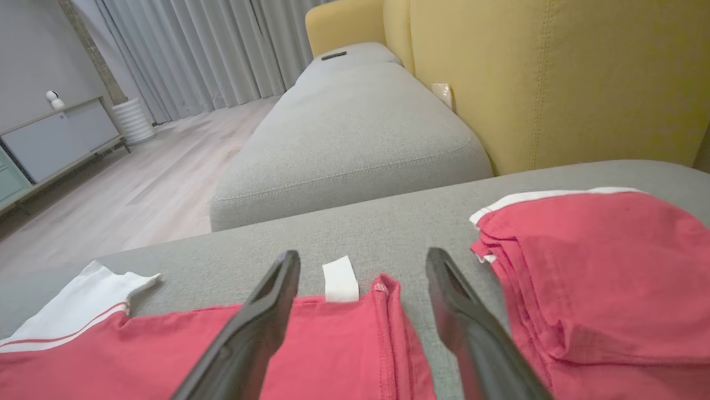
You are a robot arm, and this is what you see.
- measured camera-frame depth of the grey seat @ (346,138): 65 cm
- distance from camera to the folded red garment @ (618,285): 16 cm
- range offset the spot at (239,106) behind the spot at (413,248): 328 cm
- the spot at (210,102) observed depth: 368 cm
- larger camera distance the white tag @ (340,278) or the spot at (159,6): the spot at (159,6)
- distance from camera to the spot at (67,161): 217 cm
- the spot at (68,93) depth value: 264 cm
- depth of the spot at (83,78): 283 cm
